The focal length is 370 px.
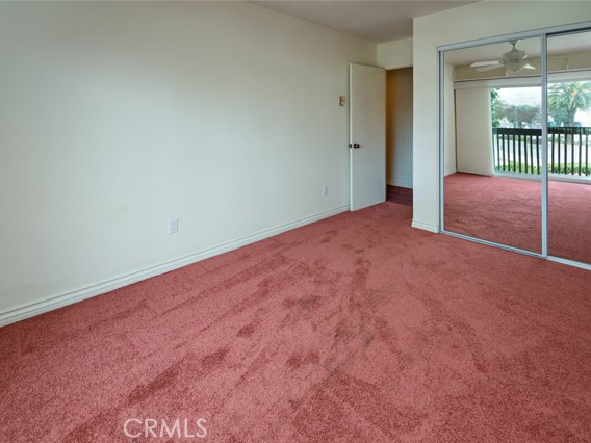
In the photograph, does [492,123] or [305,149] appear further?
[305,149]

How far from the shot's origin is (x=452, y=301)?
8.37 ft

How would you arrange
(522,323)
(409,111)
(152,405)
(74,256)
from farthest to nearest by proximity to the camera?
(409,111) → (74,256) → (522,323) → (152,405)

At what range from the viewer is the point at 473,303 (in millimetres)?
2510

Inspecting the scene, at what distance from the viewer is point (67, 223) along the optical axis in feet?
8.56

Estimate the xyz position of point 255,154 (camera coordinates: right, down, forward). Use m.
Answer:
(-0.41, -0.69, 3.81)

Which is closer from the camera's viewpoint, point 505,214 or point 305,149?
point 505,214

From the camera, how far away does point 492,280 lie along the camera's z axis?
9.39 ft

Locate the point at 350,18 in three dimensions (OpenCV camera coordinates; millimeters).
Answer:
(592, -2199, 4002)

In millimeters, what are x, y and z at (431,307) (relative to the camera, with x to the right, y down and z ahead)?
(914, 577, 2475)

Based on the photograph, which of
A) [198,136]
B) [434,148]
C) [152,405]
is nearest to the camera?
[152,405]

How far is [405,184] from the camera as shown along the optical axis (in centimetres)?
667

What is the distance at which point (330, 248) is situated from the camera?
3.70 meters

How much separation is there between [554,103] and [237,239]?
3.08m

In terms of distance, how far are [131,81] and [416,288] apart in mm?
2631

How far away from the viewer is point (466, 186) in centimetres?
394

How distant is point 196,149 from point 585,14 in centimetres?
330

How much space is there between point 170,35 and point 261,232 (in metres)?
2.00

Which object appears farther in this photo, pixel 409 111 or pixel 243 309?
pixel 409 111

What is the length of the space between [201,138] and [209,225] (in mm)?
790

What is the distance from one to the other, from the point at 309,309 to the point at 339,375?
70cm

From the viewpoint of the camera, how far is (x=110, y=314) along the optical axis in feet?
8.34

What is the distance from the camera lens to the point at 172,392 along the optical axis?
5.80 feet
